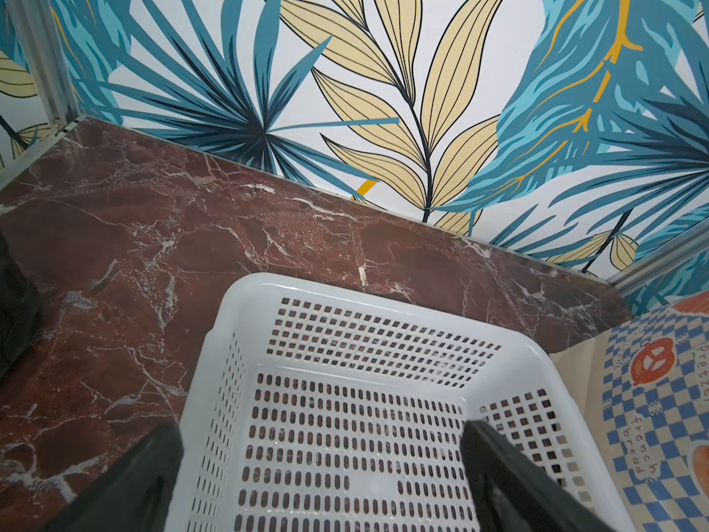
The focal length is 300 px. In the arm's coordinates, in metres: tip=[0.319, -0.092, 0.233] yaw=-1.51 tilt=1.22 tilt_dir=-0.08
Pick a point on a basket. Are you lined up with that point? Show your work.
Basket: at (340, 383)
Spot straight below the gripper: (228, 503)
Gap right in the image ≈ 0.103 m
Gap up in the image ≈ 0.104 m
Image right, in the arm's axes = (cos(yaw), sin(yaw)) = (cos(-1.51), sin(-1.51)) = (0.061, -0.998)
Image up, in the arm's axes = (-sin(yaw), cos(yaw)) = (0.998, 0.061)
Move = gap right × image right + gap up × image up = 0.103 × (0.061, -0.998) + 0.104 × (0.998, 0.061) = (0.110, -0.096) m
New position = tip + move = (0.319, -0.092) + (0.110, -0.096) = (0.429, -0.188) m
Distance to move = √(0.110² + (-0.096)²) = 0.146 m
Lined up (within 0.02 m)? 0.146 ≥ 0.02, so no
